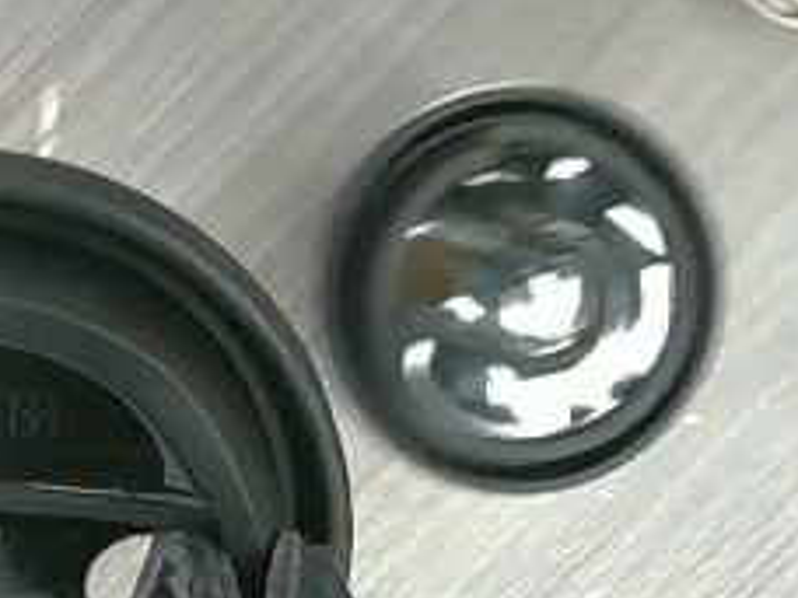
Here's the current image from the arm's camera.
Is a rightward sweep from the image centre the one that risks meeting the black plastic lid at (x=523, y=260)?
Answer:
yes
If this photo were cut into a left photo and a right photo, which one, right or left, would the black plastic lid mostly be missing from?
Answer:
left
